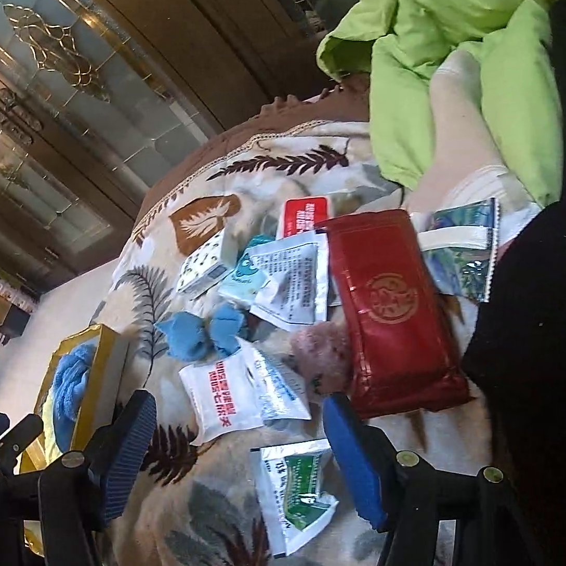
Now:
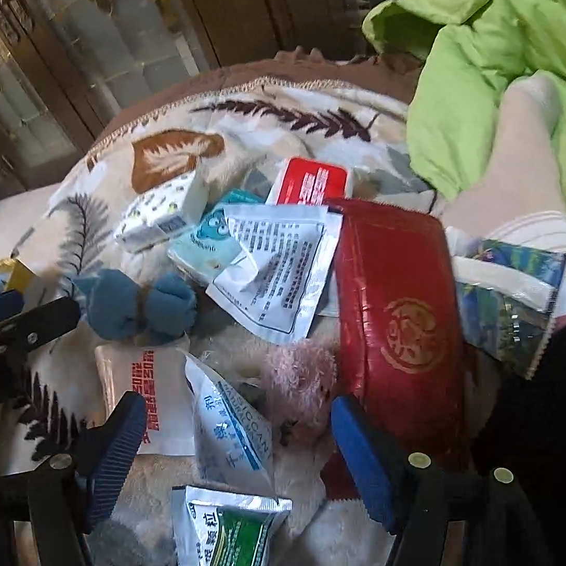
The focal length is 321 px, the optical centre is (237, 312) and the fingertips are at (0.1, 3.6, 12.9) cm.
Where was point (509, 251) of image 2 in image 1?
[451, 214]
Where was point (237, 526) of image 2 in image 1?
[298, 465]
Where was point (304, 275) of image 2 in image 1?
[312, 281]
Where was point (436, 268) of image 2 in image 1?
[404, 246]
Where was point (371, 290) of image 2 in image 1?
[354, 276]
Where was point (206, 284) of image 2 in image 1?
[249, 306]
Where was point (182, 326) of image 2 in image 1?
[238, 339]
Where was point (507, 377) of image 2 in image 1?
[478, 306]
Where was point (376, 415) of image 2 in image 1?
[375, 357]
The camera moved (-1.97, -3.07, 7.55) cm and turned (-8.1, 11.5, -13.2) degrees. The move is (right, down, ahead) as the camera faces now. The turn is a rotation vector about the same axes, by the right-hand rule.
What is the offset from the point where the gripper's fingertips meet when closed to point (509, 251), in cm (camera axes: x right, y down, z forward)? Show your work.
Same point in image 1: (451, 214)
Lens distortion: too large to triangulate
Estimated depth ≈ 12.4 cm
Right of the camera ≈ 14.7 cm
Down from the camera ≈ -3.3 cm
From the fingertips = (right, down, depth) − fingertips = (14.7, -3.3, 12.4) − (0.1, 3.6, 12.9) = (14.6, -6.9, -0.5) cm
Would the fingertips close on that exact spot? no
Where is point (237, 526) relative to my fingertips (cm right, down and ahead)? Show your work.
Same point in image 1: (298, 465)
Lens distortion: too large to triangulate
Estimated depth ≈ 13.0 cm
Right of the camera ≈ 0.0 cm
Down from the camera ≈ 10.4 cm
From the fingertips = (right, down, depth) − fingertips = (0.0, 10.4, 13.0) − (0.1, 3.6, 12.9) = (-0.1, 6.8, 0.1) cm
Would the fingertips close on that exact spot? no
